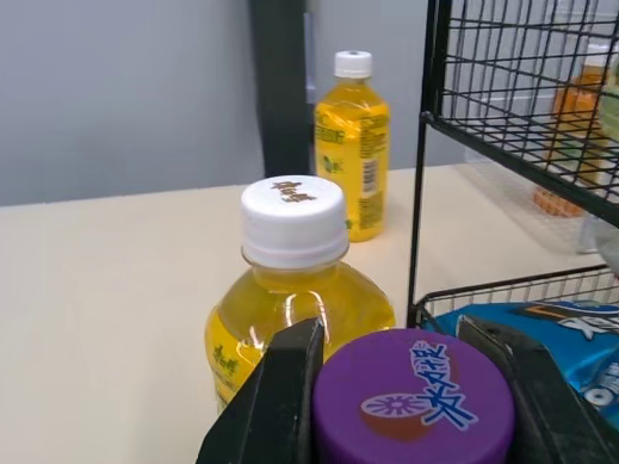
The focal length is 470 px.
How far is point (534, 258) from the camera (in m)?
0.416
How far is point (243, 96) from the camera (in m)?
0.638
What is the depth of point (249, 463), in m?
0.056
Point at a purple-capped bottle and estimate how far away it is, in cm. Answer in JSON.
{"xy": [415, 414], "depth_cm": 6.5}
